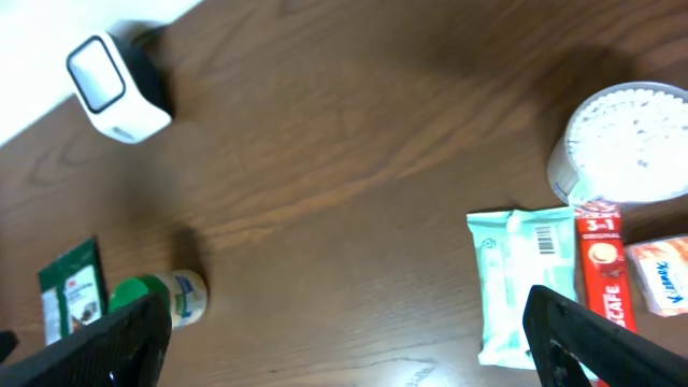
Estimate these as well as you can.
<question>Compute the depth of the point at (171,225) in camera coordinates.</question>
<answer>46.7 centimeters</answer>
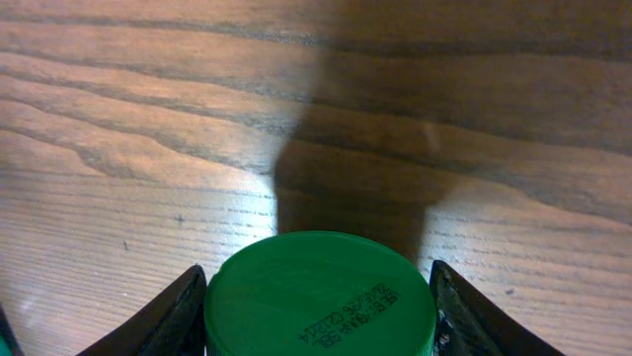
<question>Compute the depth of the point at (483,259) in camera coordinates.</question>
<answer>11.5 centimeters</answer>
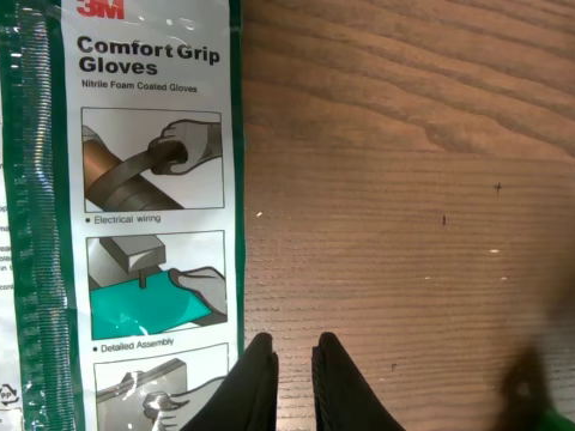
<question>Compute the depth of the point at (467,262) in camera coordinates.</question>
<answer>21.1 centimeters</answer>
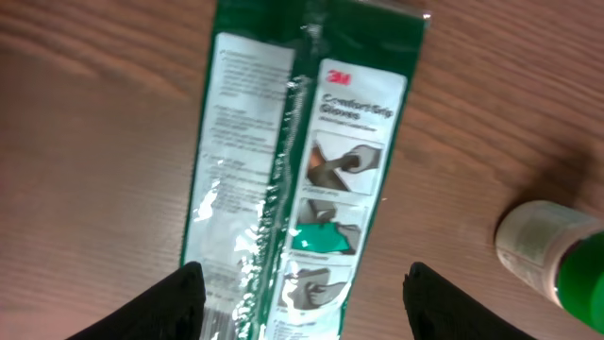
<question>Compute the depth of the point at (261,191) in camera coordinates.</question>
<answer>21.2 centimeters</answer>
